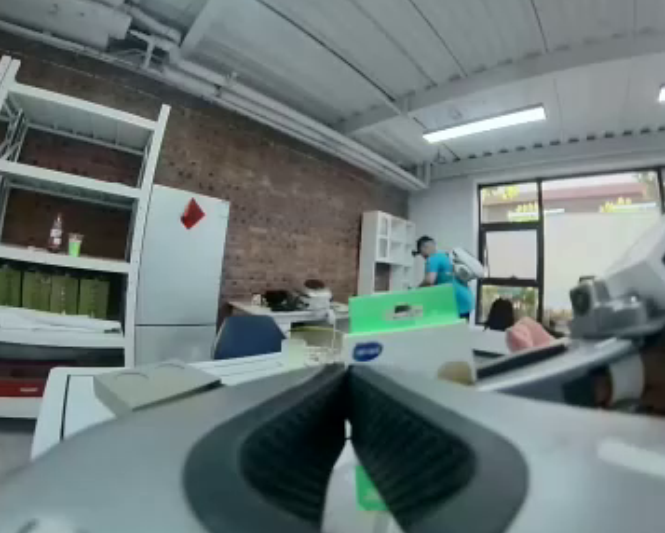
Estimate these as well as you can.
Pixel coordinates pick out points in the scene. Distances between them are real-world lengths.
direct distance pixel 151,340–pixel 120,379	1220 millimeters
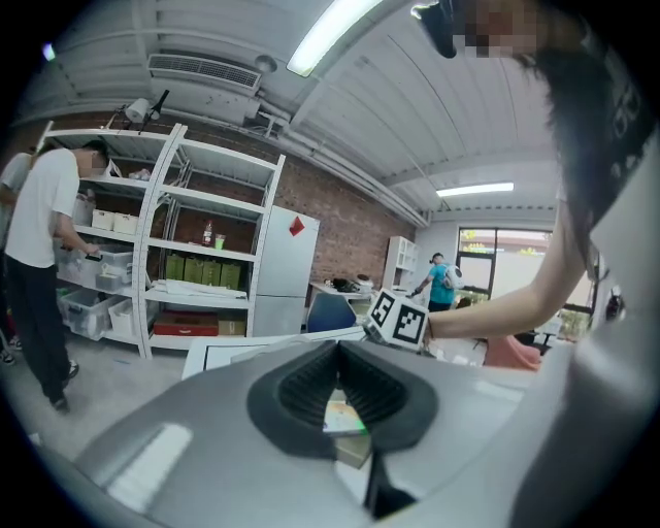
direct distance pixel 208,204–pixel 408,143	2579 millimeters
